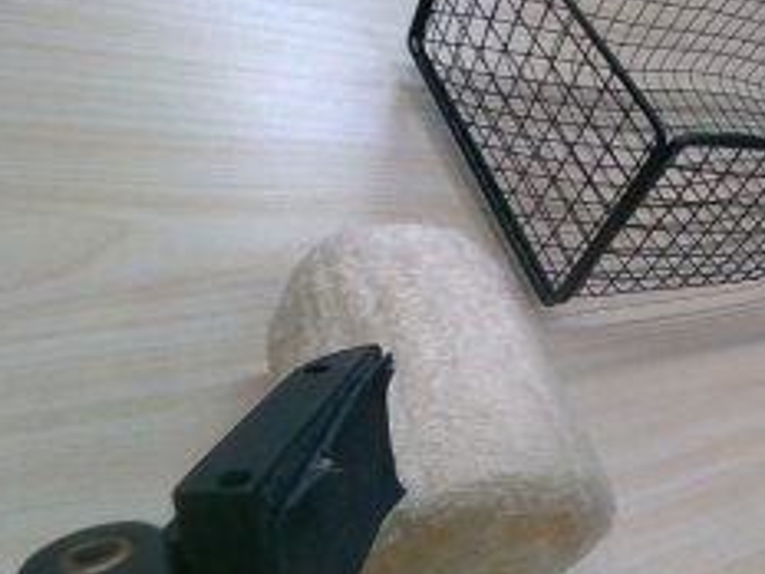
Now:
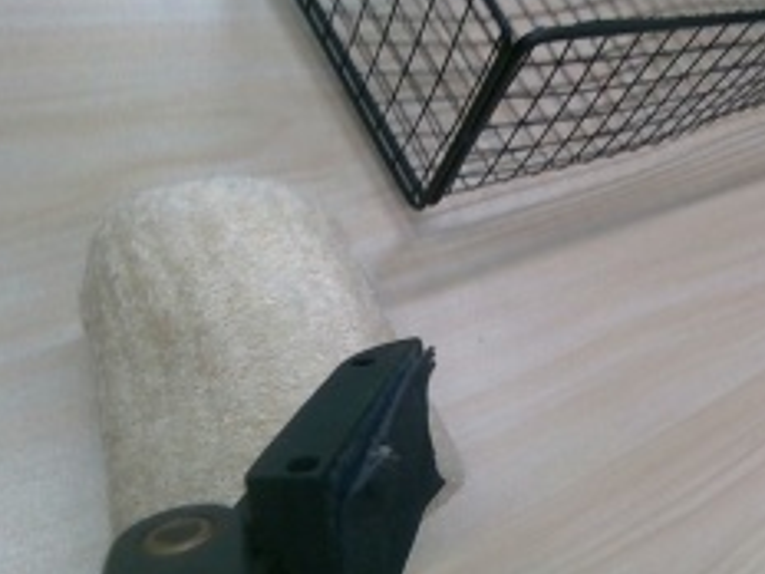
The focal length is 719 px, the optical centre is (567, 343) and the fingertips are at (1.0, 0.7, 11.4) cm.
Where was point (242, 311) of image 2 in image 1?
[434, 324]
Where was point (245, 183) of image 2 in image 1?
[435, 230]
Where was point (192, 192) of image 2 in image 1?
[393, 231]
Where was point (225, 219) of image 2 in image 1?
[421, 252]
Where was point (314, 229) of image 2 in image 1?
[489, 274]
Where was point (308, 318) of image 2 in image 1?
[488, 338]
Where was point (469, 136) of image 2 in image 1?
[611, 232]
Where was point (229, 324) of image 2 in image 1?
[422, 334]
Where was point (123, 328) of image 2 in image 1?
[321, 335]
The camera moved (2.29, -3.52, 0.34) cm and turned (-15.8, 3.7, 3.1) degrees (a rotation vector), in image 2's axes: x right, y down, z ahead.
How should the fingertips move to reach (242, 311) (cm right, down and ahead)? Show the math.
Match in image 1: (434, 324)
Lens distortion: small
Corrected for the turn = (434, 324) rotated by (15.8, -3.7, -3.1) degrees = (371, 126)
Disparity in y = 126 − 311 = -185 px
Pixels from centre = 126 − 343 = -217 px
Depth = (focal length × move down − pixels from centre × move ahead) ÷ disparity = (719 × (-3.52) − (-217) × 0.34) ÷ (-185) = (-2530.88 − (-73.78)) ÷ (-185) = -2457.1 ÷ (-185) = 13.3 cm
Right of the camera = (x − centre x) × depth ÷ focal length = (242 − 567) × 13.3 ÷ 719 = -6.0 cm
Down from the camera = (y − centre y) × depth ÷ focal length = (311 − 343) × 13.3 ÷ 719 = -0.6 cm
From the fingertips = (right, down, depth) − fingertips = (-6.0, -0.6, 13.3) − (1.0, 0.7, 11.4) = (-7.0, -1.3, 1.9) cm
Between the fingers? no
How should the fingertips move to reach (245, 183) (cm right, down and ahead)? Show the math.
Match in image 1: (435, 230)
Lens distortion: small
Corrected for the turn = (435, 230) rotated by (15.8, -3.7, -3.1) degrees = (360, 18)
Disparity in y = 18 − 183 = -165 px
Pixels from centre = 18 − 343 = -325 px
Depth = (focal length × move down − pixels from centre × move ahead) ÷ disparity = (719 × (-3.52) − (-325) × 0.34) ÷ (-165) = (-2530.88 − (-110.5)) ÷ (-165) = -2420.38 ÷ (-165) = 14.7 cm
Right of the camera = (x − centre x) × depth ÷ focal length = (245 − 567) × 14.7 ÷ 719 = -6.6 cm
Down from the camera = (y − centre y) × depth ÷ focal length = (183 − 343) × 14.7 ÷ 719 = -3.3 cm
From the fingertips = (right, down, depth) − fingertips = (-6.6, -3.3, 14.7) − (1.0, 0.7, 11.4) = (-7.6, -4.0, 3.3) cm
Between the fingers? no
